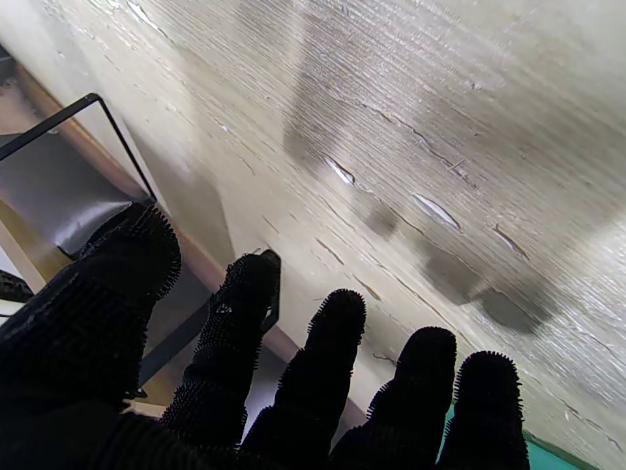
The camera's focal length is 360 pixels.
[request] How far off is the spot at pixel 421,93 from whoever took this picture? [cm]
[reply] ~10.3 cm
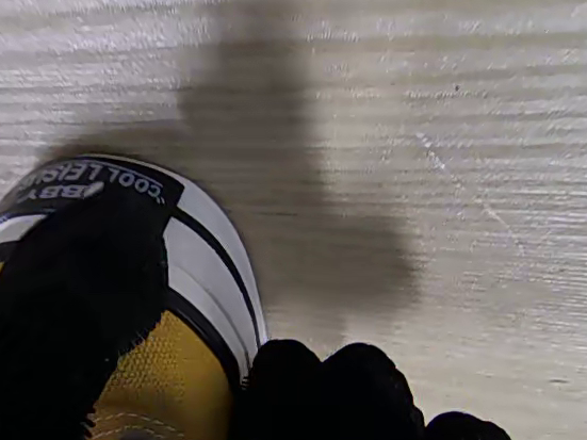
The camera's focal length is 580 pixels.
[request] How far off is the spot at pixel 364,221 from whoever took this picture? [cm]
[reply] ~13.3 cm
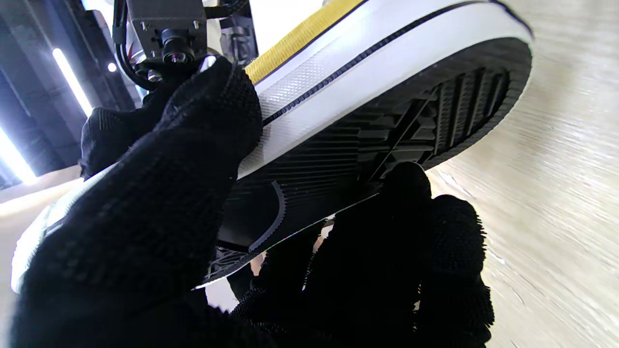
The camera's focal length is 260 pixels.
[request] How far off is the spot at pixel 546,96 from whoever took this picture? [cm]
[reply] ~14.1 cm
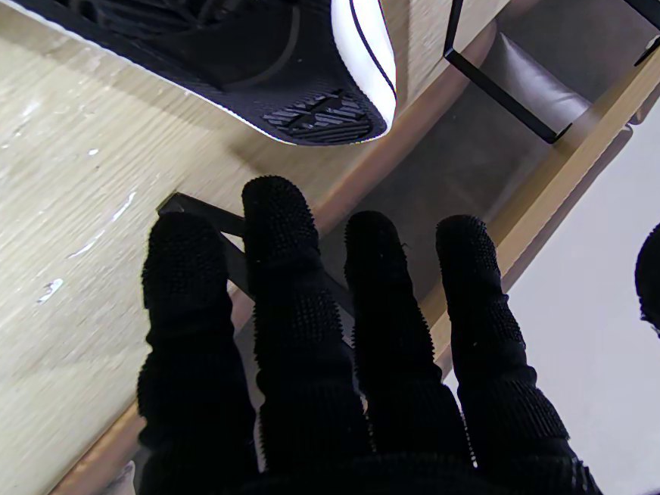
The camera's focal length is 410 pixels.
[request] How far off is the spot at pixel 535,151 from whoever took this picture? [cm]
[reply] ~43.5 cm
